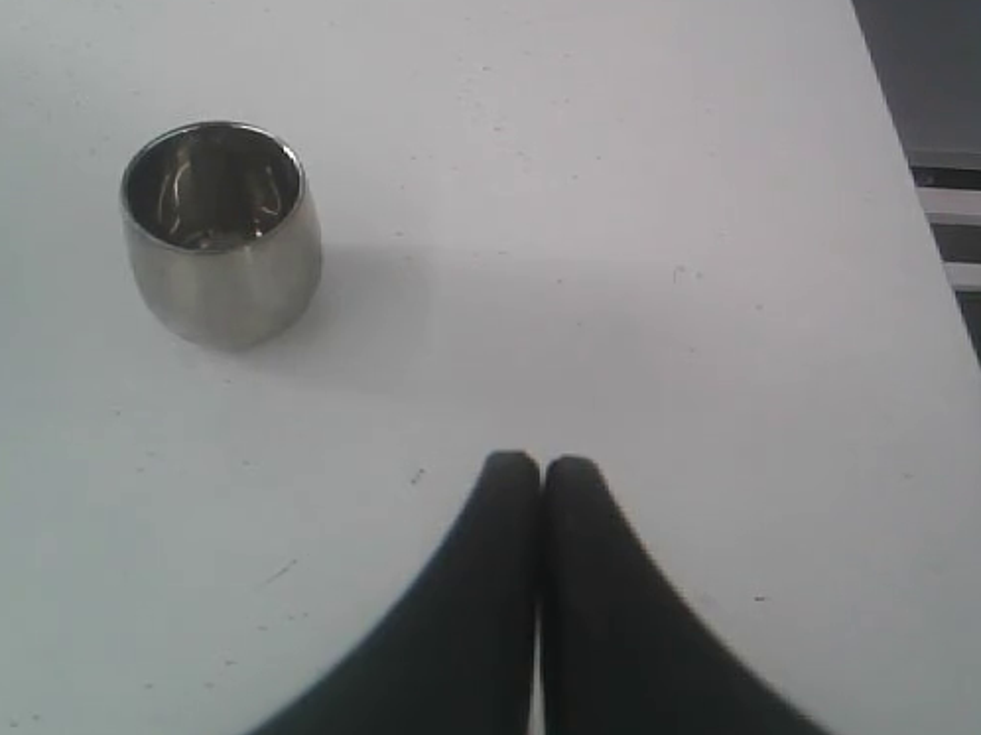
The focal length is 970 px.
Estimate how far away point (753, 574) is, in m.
0.383
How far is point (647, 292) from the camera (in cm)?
46.1
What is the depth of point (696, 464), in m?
0.410
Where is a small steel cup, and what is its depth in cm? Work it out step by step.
Position in the image: (211, 296)
Edges: (194, 124), (249, 344)
Apparent size = sqrt((249 - 194)^2 + (344 - 124)^2) = 227 px
Actual size: about 9.1 cm
Distance = focal length * actual size / apparent size = 970 * 9.1 / 227 = 38.9 cm
